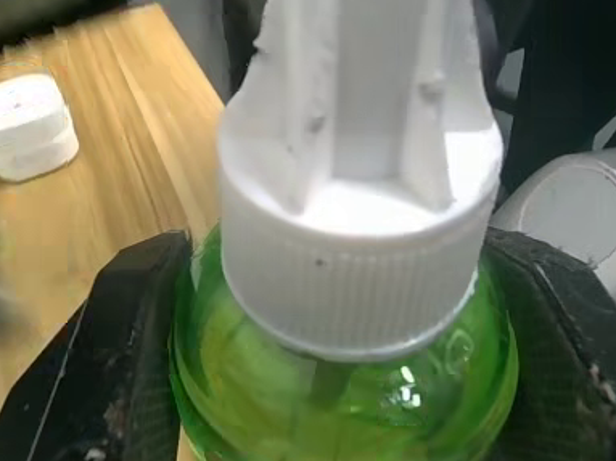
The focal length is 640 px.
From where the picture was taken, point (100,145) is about 0.350 meters away.
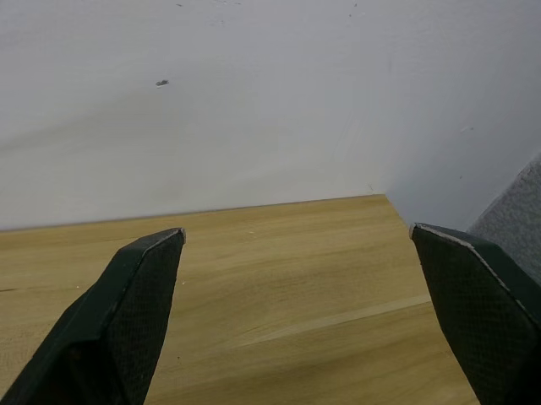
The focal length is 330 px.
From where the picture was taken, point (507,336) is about 0.064 meters away.
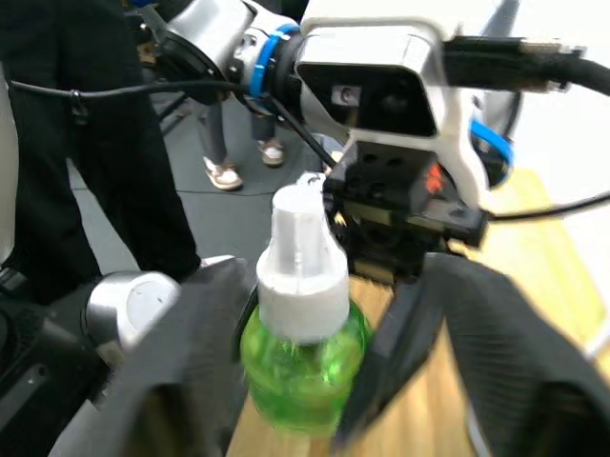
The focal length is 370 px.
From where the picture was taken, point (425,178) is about 0.132 meters away.
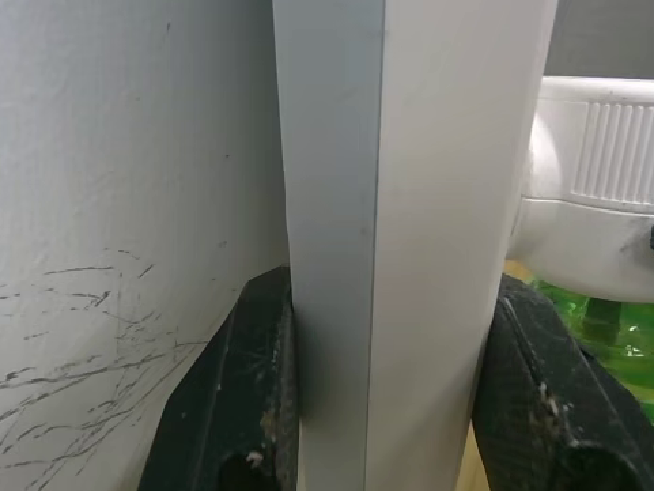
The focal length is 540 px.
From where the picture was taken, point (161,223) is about 0.094 meters away.
